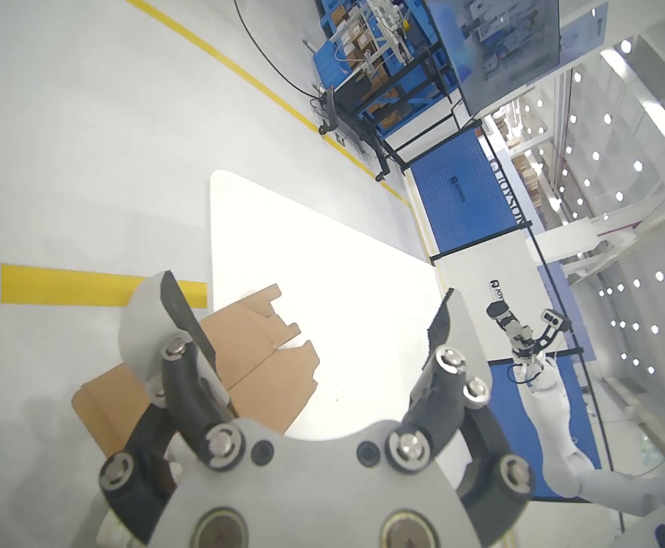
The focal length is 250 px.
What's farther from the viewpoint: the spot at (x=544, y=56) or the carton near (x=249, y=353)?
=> Comparing the spot at (x=544, y=56) with the carton near (x=249, y=353), the object at greater depth is the spot at (x=544, y=56).
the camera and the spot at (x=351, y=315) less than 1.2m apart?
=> Yep
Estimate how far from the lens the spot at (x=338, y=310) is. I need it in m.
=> From where the picture was taken, the spot at (x=338, y=310) is about 0.464m away.
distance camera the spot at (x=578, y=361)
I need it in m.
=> The camera is separated from the spot at (x=578, y=361) by 2.354m.
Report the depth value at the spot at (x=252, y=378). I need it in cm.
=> In this image, the depth of the spot at (x=252, y=378) is roughly 28.4cm.
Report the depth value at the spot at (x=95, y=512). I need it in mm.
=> The depth of the spot at (x=95, y=512) is 511mm.
